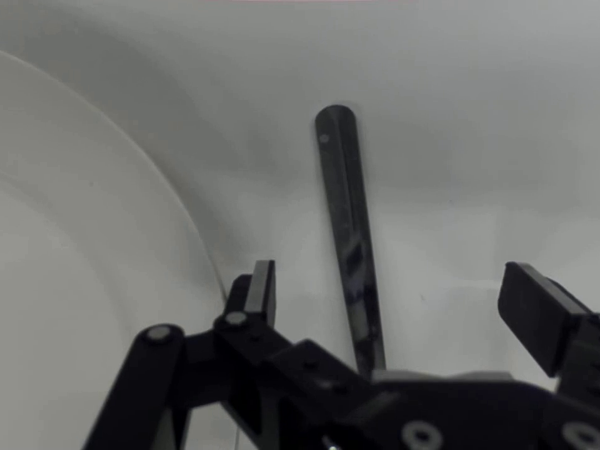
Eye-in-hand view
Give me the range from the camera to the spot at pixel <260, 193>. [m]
The camera is 0.169 meters from the spot at pixel <260, 193>.
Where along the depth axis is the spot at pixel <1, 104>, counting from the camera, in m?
It's about 0.149 meters away.
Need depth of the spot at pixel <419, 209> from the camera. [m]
The spot at pixel <419, 209> sits about 0.167 meters away.
